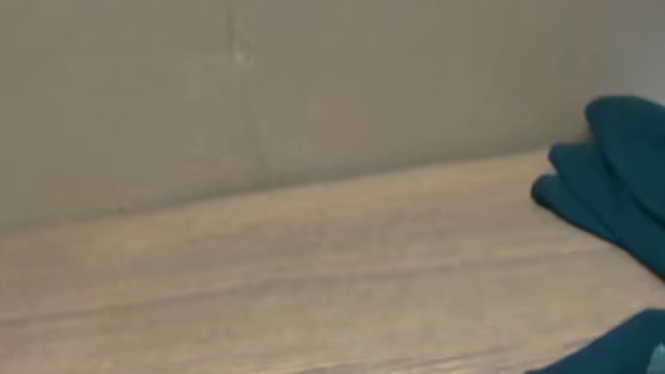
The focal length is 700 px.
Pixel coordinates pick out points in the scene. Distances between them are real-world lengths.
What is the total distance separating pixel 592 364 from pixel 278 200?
1.090 ft

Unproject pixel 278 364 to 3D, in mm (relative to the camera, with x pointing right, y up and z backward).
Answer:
(-33, -108, -441)

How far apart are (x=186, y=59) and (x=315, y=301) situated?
254mm

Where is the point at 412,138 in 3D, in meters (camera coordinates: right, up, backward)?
(0.073, 0.046, -0.649)

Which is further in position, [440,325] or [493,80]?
[493,80]

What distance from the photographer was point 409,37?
60.1 cm

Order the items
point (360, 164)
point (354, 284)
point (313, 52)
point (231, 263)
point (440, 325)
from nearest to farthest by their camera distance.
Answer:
point (440, 325) → point (354, 284) → point (231, 263) → point (313, 52) → point (360, 164)

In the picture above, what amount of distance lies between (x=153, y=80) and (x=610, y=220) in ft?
1.292

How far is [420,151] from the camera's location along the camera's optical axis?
2.151 ft

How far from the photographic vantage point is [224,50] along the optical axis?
1.987 feet

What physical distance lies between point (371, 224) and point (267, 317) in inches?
5.07

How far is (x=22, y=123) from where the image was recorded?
0.639 meters

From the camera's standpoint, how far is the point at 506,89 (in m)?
0.624

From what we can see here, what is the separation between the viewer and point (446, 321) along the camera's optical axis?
44.7 cm

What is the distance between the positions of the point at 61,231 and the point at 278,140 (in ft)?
0.753

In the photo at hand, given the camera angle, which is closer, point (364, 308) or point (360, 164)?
point (364, 308)

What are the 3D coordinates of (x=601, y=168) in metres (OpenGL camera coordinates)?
(0.207, 0.015, -0.543)

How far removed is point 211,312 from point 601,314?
0.258 metres

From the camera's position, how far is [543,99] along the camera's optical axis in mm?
630

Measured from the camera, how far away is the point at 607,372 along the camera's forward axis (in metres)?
0.375

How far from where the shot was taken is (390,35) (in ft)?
1.967

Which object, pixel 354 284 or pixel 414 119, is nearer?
pixel 354 284

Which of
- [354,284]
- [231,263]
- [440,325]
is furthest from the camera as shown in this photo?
[231,263]
